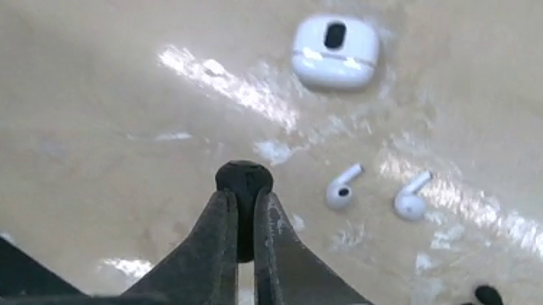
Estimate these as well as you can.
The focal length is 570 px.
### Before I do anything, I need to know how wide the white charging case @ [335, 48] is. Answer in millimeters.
52 millimetres

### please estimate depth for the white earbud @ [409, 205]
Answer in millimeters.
326 millimetres

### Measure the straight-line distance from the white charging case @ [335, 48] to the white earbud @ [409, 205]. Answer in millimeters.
103 millimetres

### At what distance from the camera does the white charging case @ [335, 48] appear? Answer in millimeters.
344 millimetres

